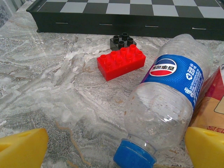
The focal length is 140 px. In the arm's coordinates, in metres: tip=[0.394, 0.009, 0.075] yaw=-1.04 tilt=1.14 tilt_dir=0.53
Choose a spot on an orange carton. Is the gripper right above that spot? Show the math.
Orange carton: pixel (210, 105)
Spot straight below the gripper: (115, 146)
Error right in the image ≈ 0.080 m
Error up in the image ≈ 0.028 m
Image right, in the arm's axes = (cos(yaw), sin(yaw)) = (cos(-1.04), sin(-1.04)) = (0.506, -0.862)
Image up, in the arm's axes = (-sin(yaw), cos(yaw)) = (0.862, 0.506)
Move = error right × image right + error up × image up = 0.080 × (0.506, -0.862) + 0.028 × (0.862, 0.506) = (0.065, -0.055) m
Target = tip + move = (0.394, 0.009) + (0.065, -0.055) = (0.459, -0.046) m
Distance to move = √(0.065² + (-0.055)²) = 0.085 m
Lined up (within 0.02 m)? 0.085 ≥ 0.02, so no
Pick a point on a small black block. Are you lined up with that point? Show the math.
Small black block: pixel (122, 41)
Spot straight below the gripper: (115, 146)
Error right in the image ≈ 0.010 m
Error up in the image ≈ 0.152 m
Image right, in the arm's axes = (cos(yaw), sin(yaw)) = (cos(-1.04), sin(-1.04)) = (0.506, -0.862)
Image up, in the arm's axes = (-sin(yaw), cos(yaw)) = (0.862, 0.506)
Move = error right × image right + error up × image up = 0.010 × (0.506, -0.862) + 0.152 × (0.862, 0.506) = (0.136, 0.068) m
Target = tip + move = (0.394, 0.009) + (0.136, 0.068) = (0.530, 0.077) m
Distance to move = √(0.136² + 0.068²) = 0.152 m
Lined up (within 0.02 m)? 0.152 ≥ 0.02, so no
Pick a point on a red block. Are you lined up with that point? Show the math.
Red block: pixel (121, 62)
Spot straight below the gripper: (115, 146)
Error right in the image ≈ 0.006 m
Error up in the image ≈ 0.108 m
Image right, in the arm's axes = (cos(yaw), sin(yaw)) = (cos(-1.04), sin(-1.04)) = (0.506, -0.862)
Image up, in the arm's axes = (-sin(yaw), cos(yaw)) = (0.862, 0.506)
Move = error right × image right + error up × image up = 0.006 × (0.506, -0.862) + 0.108 × (0.862, 0.506) = (0.096, 0.049) m
Target = tip + move = (0.394, 0.009) + (0.096, 0.049) = (0.490, 0.058) m
Distance to move = √(0.096² + 0.049²) = 0.108 m
Lined up (within 0.02 m)? 0.108 ≥ 0.02, so no
